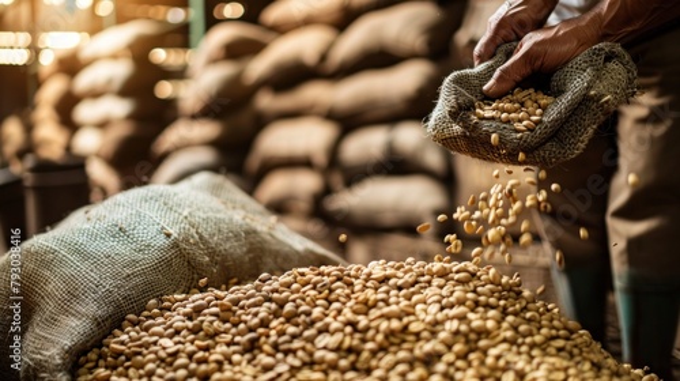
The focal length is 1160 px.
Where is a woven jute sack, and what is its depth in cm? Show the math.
Location: (561, 119)
Endpoints: (427, 132), (634, 83)
Size in pixels = √((634 − 427)² + (132 − 83)²) = 213 px
Real size ≈ 28.0 cm
Distance = focal length × real size ÷ size in pixels = 1160 × 28.0 ÷ 213 = 152.5 cm
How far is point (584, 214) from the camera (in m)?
2.021
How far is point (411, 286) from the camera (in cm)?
150.2
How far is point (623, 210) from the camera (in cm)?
190.9
